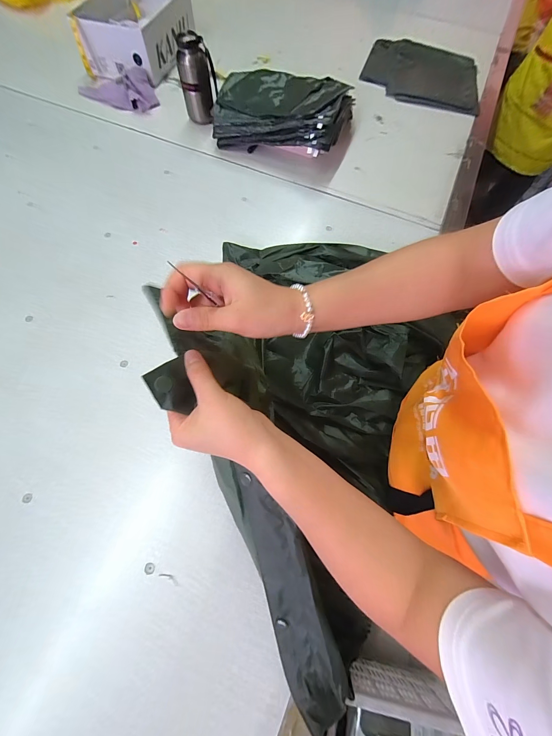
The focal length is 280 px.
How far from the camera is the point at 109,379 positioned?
1.677 feet

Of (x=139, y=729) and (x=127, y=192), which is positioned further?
(x=127, y=192)

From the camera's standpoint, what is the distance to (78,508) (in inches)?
16.96

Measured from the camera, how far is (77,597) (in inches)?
15.41

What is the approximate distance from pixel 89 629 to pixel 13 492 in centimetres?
23.1

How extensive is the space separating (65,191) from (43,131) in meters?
0.270

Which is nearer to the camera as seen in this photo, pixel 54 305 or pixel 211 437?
pixel 211 437

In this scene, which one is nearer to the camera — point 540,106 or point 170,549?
point 170,549

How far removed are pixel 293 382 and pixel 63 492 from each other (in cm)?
40.7

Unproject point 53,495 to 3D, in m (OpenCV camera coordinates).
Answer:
(-0.345, 0.198, 0.438)

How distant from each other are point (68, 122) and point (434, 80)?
1114 mm

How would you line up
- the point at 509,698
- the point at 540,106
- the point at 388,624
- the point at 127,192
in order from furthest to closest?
1. the point at 540,106
2. the point at 127,192
3. the point at 388,624
4. the point at 509,698

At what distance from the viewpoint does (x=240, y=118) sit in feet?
2.336

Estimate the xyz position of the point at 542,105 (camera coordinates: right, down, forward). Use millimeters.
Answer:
(1116, -1100, 1184)

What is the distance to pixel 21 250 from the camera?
61.2cm

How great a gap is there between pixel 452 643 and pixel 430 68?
144.7 centimetres

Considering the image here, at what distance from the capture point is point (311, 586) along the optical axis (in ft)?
0.999

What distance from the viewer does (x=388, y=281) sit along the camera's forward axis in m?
0.272

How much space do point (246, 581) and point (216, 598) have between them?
4.5 centimetres

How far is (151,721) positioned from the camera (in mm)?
352

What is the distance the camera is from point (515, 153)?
1.320 meters

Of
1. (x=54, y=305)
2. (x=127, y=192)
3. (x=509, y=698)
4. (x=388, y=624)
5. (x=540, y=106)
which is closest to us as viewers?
(x=509, y=698)

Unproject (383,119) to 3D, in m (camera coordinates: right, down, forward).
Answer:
(0.313, -0.726, 0.825)
